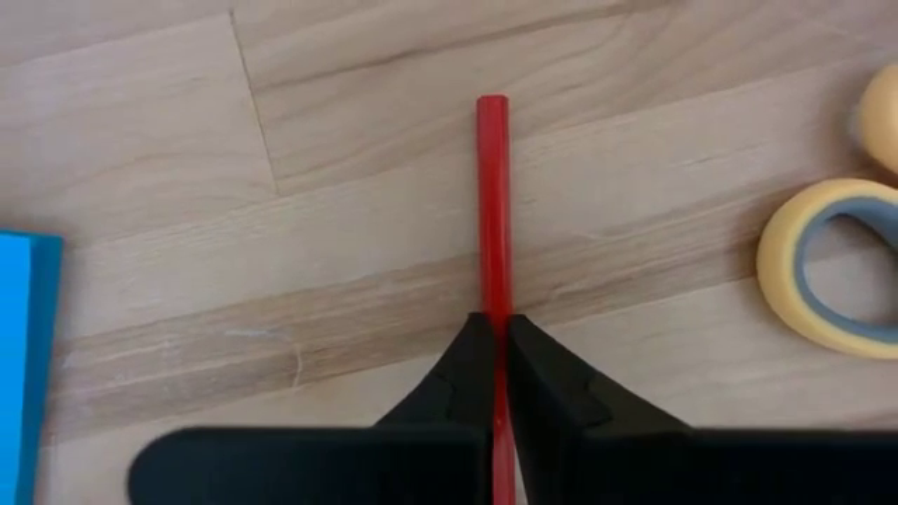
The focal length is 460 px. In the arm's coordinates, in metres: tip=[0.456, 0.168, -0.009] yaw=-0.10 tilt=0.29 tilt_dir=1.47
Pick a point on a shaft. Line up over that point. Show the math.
Shaft: at (493, 317)
Where the gripper would land: (495, 332)
Error right in the picture ≈ -0.001 m
Error up in the picture ≈ 0.004 m
Picture right, in the arm's axes = (cos(yaw), sin(yaw)) = (cos(-0.10), sin(-0.10)) = (0.995, -0.100)
Picture up, in the arm's axes = (-sin(yaw), cos(yaw)) = (0.100, 0.995)
Move = error right × picture right + error up × picture up = -0.001 × (0.995, -0.100) + 0.004 × (0.100, 0.995) = (-0.001, 0.004) m
New position = tip + move = (0.456, 0.168) + (-0.001, 0.004) = (0.455, 0.172) m
Length of the move = √((-0.001)² + 0.004²) = 0.004 m
Lined up before moving (within 0.02 m)? 0.004 < 0.02, so yes
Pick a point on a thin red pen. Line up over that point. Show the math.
Thin red pen: at (493, 211)
Where the gripper would land: (495, 332)
Error right in the picture ≈ -0.001 m
Error up in the picture ≈ 0.028 m
Picture right, in the arm's axes = (cos(yaw), sin(yaw)) = (cos(-0.10), sin(-0.10)) = (0.995, -0.100)
Picture up, in the arm's axes = (-sin(yaw), cos(yaw)) = (0.100, 0.995)
Move = error right × picture right + error up × picture up = -0.001 × (0.995, -0.100) + 0.028 × (0.100, 0.995) = (0.002, 0.028) m
New position = tip + move = (0.456, 0.168) + (0.002, 0.028) = (0.458, 0.196) m
Length of the move = √(0.002² + 0.028²) = 0.028 m
Lined up before moving (within 0.02 m)? 0.028 ≥ 0.02, so no
